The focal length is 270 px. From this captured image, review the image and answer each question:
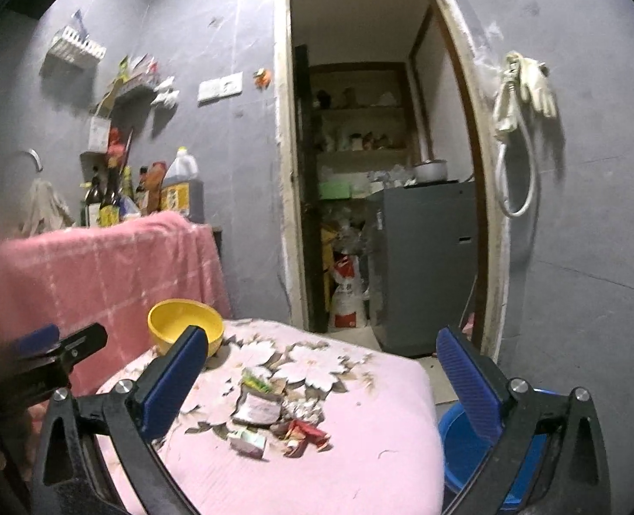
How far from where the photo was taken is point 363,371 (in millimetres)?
389

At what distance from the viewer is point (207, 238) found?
702 millimetres

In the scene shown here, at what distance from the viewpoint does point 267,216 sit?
0.817 metres

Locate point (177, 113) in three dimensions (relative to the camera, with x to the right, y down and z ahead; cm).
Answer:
(-51.9, -53.4, 79.1)

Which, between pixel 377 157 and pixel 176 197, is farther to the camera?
pixel 377 157

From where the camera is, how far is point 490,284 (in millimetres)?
806

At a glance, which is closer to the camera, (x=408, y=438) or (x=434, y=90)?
(x=408, y=438)

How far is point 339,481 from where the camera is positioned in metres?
0.193

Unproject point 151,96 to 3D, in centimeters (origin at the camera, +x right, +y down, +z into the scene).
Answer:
(-67.6, -65.4, 78.7)

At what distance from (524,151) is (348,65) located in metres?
1.791

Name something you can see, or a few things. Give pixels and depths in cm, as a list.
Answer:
- blue basin (463, 450): 35.0 cm

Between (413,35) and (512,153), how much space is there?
144.8 cm

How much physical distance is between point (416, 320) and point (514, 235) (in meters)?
0.630

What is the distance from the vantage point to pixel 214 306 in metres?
0.688

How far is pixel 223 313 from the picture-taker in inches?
28.92

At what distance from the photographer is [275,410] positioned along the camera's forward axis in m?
0.276

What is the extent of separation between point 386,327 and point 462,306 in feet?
1.299

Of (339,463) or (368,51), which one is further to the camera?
(368,51)
